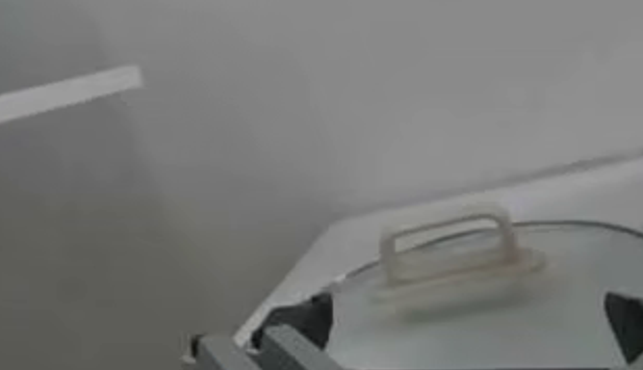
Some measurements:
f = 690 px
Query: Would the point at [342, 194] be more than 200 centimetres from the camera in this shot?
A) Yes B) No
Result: B
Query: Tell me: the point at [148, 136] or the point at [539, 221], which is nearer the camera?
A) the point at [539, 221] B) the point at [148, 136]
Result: A
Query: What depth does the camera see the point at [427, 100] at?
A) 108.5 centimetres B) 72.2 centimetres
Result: B
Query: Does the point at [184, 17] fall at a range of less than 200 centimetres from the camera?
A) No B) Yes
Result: B
